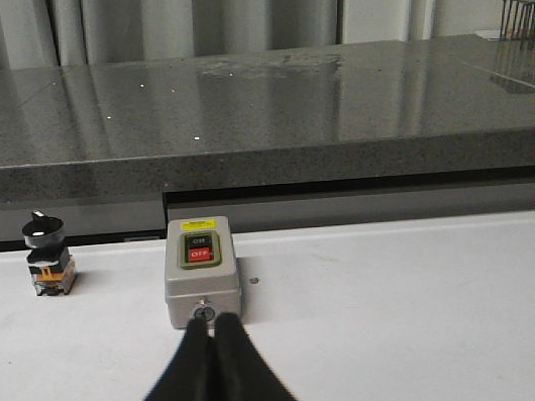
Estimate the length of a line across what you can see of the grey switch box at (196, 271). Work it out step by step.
Real size ≈ 5.7 cm
Edges: (164, 276), (237, 266)
Apparent size = sqrt((237 - 164)^2 + (276 - 266)^2) = 74 px
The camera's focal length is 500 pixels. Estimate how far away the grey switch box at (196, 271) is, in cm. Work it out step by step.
Distance from the camera = focal length * real size / apparent size = 500 * 5.7 / 74 = 38.5 cm
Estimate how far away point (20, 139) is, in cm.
56.8
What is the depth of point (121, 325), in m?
0.409
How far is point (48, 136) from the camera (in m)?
0.574
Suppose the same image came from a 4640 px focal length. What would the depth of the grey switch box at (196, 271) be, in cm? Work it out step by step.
Distance from the camera = focal length * real size / apparent size = 4640 * 5.7 / 74 = 357.4 cm
